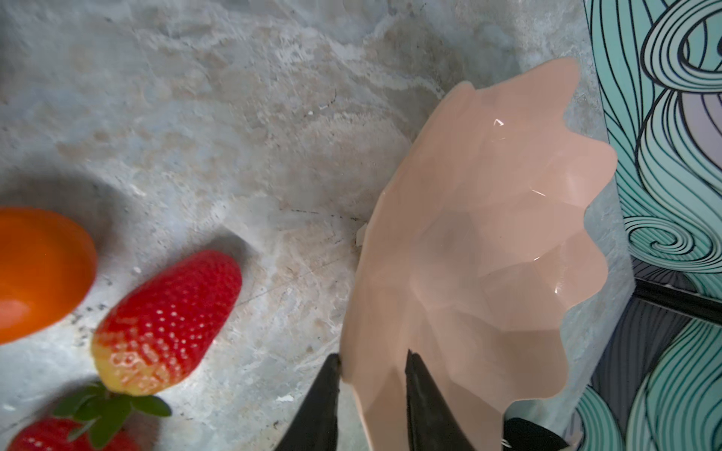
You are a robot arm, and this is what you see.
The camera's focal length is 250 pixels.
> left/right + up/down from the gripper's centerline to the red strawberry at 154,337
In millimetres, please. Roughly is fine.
left: 84 and up: 6
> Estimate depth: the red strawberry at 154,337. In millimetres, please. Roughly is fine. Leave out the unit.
99
